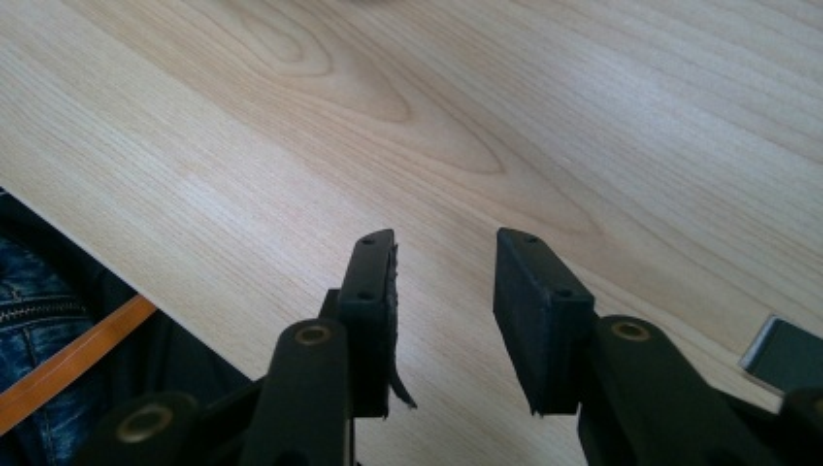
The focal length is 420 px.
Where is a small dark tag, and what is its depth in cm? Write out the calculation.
Pixel: (789, 354)
Opposite edges: (773, 388), (802, 331)
Size in the image = sqrt((802 - 773)**2 + (388 - 331)**2) = 64 px
Actual size ~ 2.1 cm
Distance from the camera = focal length * actual size / size in the image = 420 * 2.1 / 64 = 13.8 cm
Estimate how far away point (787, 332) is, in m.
0.140
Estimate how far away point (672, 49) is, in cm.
14.5
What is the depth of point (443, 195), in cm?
15.6
